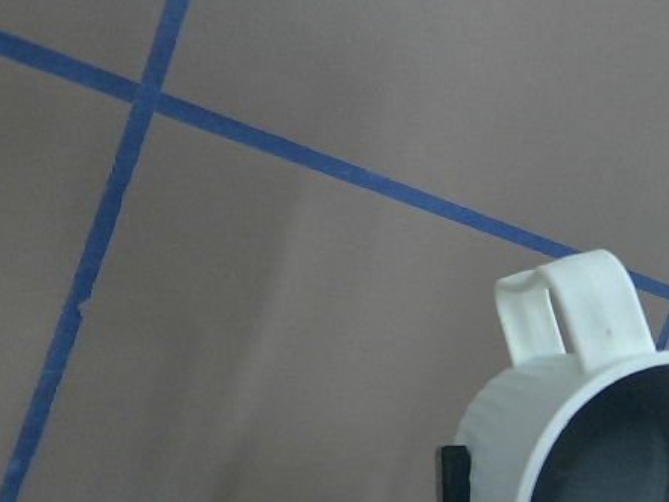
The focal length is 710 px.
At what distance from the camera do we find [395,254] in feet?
1.308

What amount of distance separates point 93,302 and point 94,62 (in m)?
0.110

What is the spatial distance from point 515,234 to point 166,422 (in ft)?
0.750

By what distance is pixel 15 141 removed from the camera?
0.313 m

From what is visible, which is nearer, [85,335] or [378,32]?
[85,335]

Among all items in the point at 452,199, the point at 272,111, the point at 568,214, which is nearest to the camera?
the point at 272,111

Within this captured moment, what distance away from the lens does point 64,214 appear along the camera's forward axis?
0.327 metres

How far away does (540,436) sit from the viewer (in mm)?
155

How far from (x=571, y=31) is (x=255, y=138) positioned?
8.13 inches

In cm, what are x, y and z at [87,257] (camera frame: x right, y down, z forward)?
(-11.4, 0.3, 33.4)

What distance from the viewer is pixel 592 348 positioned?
165 mm

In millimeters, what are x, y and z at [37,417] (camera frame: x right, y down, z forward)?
(-139, 78, 339)

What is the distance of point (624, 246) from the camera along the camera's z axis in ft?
1.534

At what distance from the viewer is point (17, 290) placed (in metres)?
0.325

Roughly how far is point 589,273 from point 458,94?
245 mm

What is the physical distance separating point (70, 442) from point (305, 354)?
0.124m

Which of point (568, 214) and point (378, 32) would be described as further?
point (568, 214)

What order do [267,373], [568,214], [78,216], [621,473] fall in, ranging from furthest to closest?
[568,214]
[267,373]
[78,216]
[621,473]

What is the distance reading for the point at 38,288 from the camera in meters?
0.329

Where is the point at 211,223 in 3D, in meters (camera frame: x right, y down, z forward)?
(-0.061, -0.014, 0.354)

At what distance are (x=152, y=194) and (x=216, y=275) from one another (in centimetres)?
5.1

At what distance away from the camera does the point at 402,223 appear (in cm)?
39.7

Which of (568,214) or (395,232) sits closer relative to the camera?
(395,232)
